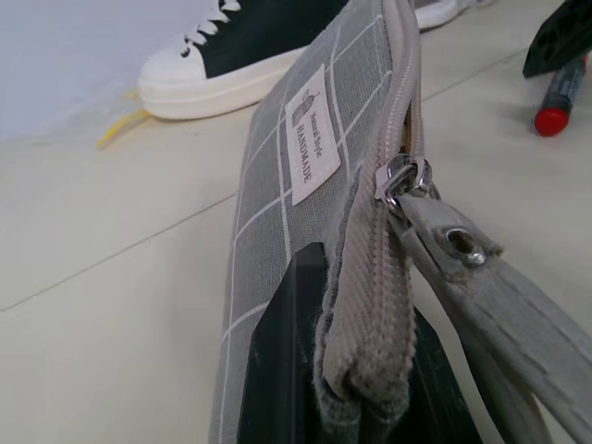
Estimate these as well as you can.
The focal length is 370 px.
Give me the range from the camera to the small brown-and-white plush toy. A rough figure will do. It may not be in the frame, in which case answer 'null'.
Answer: null
Where along the depth axis is the white label, counting from the camera? A rough figure will do. It may not be in the frame, in which case answer 'null'.
Answer: About 13cm
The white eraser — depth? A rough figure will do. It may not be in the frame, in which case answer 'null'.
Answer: null
